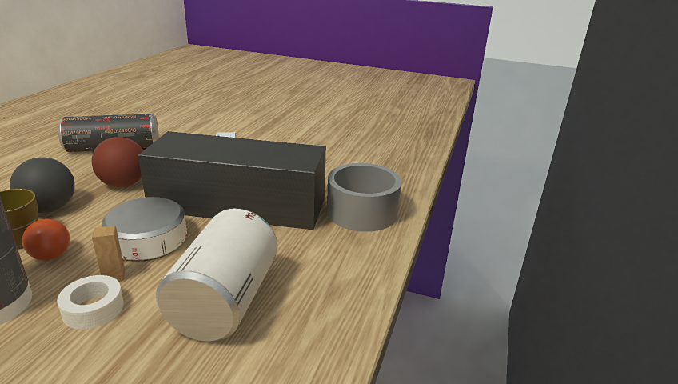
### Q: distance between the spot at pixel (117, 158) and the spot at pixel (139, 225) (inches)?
5.7 inches

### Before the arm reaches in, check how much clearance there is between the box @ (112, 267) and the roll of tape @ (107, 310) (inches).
0.4 inches

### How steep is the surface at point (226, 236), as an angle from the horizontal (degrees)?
8°

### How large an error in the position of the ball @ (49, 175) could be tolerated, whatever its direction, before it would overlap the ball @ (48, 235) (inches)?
2.1 inches

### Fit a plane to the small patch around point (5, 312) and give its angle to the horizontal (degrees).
90°

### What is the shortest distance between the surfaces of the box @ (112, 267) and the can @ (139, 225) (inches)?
0.5 inches

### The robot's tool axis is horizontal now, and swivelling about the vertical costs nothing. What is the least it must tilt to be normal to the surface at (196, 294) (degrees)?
0°

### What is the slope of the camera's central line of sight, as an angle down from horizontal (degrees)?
28°

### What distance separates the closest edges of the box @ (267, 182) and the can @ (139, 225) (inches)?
0.6 inches

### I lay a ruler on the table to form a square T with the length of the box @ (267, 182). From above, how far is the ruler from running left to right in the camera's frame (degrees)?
83°

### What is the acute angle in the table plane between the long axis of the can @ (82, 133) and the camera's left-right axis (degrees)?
14°

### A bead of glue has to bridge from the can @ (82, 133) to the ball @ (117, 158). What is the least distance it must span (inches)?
2.7 inches

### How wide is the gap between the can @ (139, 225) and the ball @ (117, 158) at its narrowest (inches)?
3.0 inches

